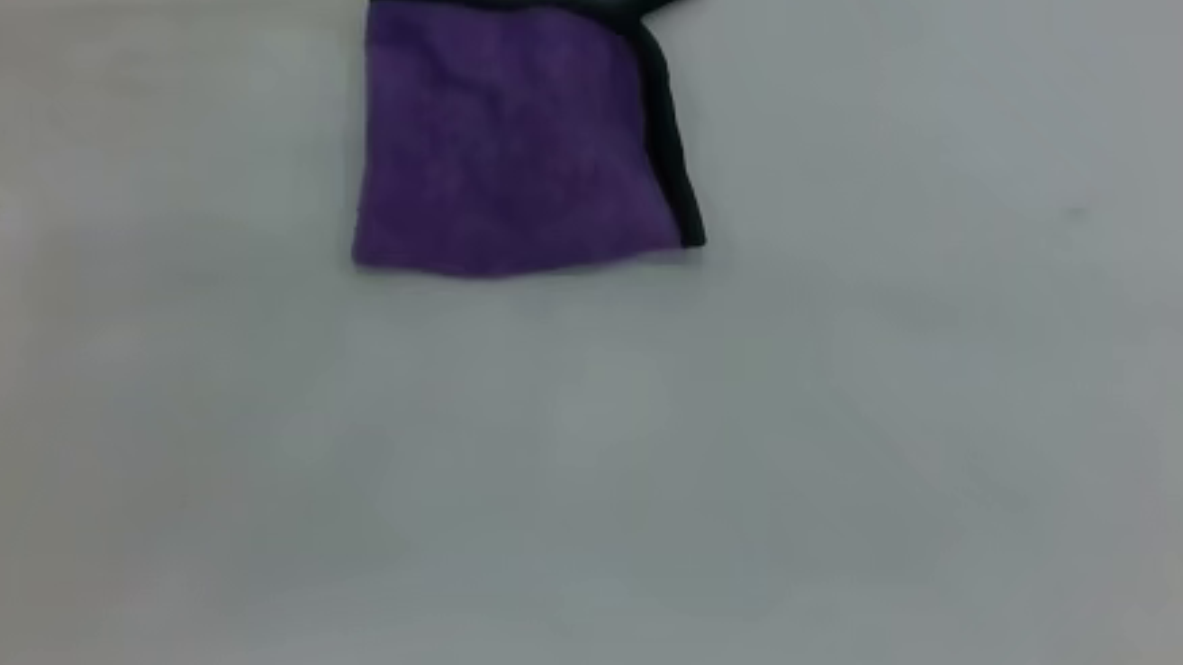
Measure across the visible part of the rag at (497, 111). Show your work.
Real size: about 10.7 cm
Edges: (364, 108), (672, 117)
Size in the image = sqrt((672 - 364)^2 + (117 - 108)^2) = 308 px
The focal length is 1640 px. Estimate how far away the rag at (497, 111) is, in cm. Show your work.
Distance = focal length * real size / size in the image = 1640 * 10.7 / 308 = 57.0 cm
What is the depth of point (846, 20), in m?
0.605
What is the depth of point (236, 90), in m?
0.586
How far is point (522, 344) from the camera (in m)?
0.538
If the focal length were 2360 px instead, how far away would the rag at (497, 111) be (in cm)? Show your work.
Distance = focal length * real size / size in the image = 2360 * 10.7 / 308 = 82.0 cm
